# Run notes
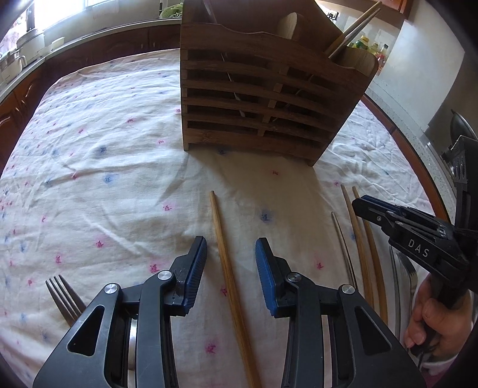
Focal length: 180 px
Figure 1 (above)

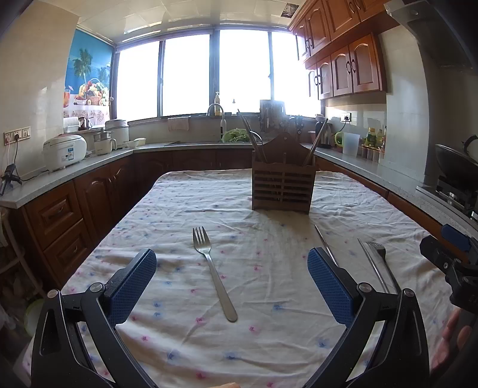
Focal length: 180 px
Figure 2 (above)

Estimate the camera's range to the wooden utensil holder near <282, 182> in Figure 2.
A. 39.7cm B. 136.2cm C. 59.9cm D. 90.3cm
A
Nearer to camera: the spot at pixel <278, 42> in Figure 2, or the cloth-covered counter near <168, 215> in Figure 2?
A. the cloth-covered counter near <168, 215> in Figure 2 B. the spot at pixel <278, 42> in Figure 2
A
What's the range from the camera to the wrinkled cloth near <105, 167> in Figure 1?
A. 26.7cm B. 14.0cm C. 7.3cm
B
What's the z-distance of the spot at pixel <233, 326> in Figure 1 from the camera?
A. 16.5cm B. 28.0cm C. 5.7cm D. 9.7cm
D
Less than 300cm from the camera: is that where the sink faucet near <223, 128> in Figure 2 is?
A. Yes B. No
A
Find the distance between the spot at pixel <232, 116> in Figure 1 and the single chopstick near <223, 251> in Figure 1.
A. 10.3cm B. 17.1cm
A
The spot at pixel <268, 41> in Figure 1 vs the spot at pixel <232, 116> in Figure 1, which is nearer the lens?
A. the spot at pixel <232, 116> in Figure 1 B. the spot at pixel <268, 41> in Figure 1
B
